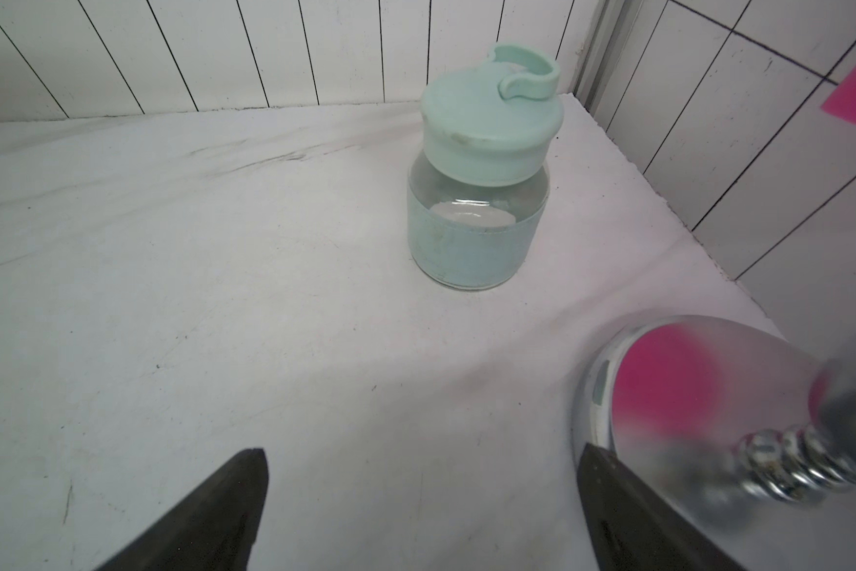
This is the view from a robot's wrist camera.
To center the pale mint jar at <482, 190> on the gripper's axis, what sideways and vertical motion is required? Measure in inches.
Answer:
Right 1.1 in / up 2.0 in
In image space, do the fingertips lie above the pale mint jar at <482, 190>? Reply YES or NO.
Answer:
NO
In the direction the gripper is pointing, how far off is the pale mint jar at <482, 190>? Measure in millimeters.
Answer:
103 mm
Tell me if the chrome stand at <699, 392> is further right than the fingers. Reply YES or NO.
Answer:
YES
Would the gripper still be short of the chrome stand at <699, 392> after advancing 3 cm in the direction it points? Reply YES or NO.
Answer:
YES
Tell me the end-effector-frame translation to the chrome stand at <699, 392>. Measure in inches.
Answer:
Right 5.2 in / down 1.1 in / forward 2.2 in
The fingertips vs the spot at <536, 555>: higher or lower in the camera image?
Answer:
Higher
